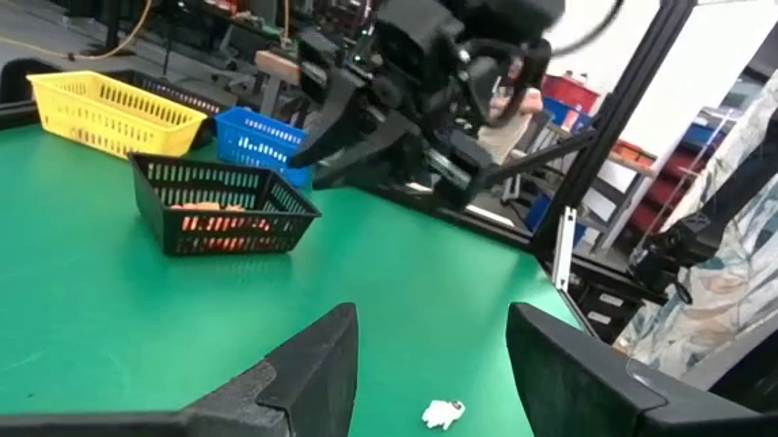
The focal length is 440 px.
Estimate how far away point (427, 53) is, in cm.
29.7
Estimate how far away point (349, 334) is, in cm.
9.1
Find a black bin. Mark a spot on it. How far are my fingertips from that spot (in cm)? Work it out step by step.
Where the fingertips would meet: pixel (433, 325), depth ≈ 11.0 cm
Black bin: pixel (227, 219), depth ≈ 40.5 cm
Ahead = object depth - fingertip depth = 40.5 - 11.0 = 29.5 cm
Right of the fingertips ≈ -16.3 cm
Down from the fingertips ≈ -4.6 cm
Straight-line distance = √(ahead² + right² + down²) = √(29.5² + (-16.3)² + (-4.6)²) = 34.0 cm
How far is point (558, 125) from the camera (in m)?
3.341
